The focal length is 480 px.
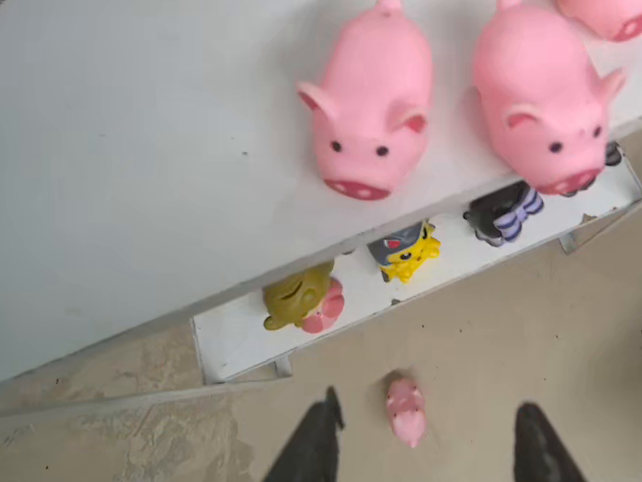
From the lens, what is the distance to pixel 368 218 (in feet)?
0.439

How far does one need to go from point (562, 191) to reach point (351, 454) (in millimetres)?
375

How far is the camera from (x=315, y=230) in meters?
0.136

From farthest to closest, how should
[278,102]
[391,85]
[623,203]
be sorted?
1. [623,203]
2. [278,102]
3. [391,85]

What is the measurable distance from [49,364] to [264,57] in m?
0.094

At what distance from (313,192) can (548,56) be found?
2.83 inches

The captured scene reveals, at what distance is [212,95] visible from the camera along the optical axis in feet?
0.498

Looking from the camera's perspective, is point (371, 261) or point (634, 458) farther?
point (634, 458)

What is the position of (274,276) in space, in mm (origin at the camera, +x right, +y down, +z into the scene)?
(-11, 8, 141)

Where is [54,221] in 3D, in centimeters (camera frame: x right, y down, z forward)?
(-7.0, -0.7, 15.3)

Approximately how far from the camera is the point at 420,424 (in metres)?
0.405

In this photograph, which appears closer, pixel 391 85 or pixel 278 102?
pixel 391 85

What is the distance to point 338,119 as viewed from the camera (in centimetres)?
11.4

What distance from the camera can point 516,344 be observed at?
0.428 m

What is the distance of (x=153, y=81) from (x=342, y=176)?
7.3 cm

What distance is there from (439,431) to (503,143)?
365mm

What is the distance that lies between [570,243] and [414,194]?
366mm

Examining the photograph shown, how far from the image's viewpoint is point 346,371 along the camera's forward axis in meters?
0.459

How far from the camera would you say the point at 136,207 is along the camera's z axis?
0.488ft

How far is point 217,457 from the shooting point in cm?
47.1

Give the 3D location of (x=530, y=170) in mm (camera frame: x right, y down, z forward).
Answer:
(52, -16, 112)

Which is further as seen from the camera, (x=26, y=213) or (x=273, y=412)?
(x=273, y=412)

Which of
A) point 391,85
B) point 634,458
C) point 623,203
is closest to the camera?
point 391,85
